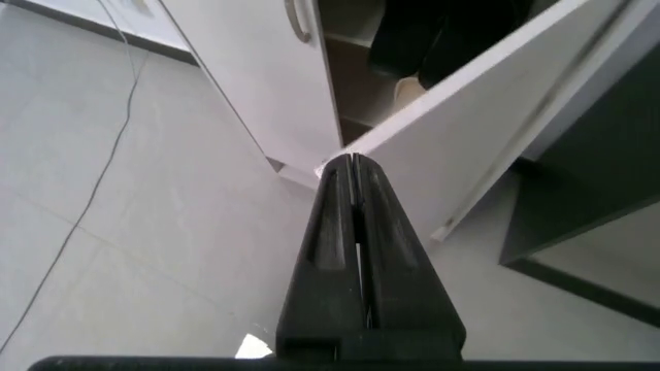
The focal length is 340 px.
Question: Camera distance of pixel 207,216, in centimeters? No need to be exact.
Answer: Maybe 120 centimeters.

Question: how far away is pixel 155,342 from the camera in this shot
In centimeters, please. No need to be exact.
Answer: 109 centimeters from the camera.

Question: Which one's nearer, pixel 44,346 or pixel 320,103?
Answer: Pixel 320,103 is closer to the camera.

Question: How far back from the lens is pixel 566,81, in centimeters? No need to be exact.
Answer: Depth: 34 centimeters.

Question: Between pixel 621,115 and pixel 151,304, how much farther out is the latter, in centimeters? No need to be exact.
Answer: Close to 54 centimeters.

Question: Report the point-to-point distance between pixel 44,346 and pixel 151,304. In centimeters, please. No need to be exact.
Answer: ~40 centimeters

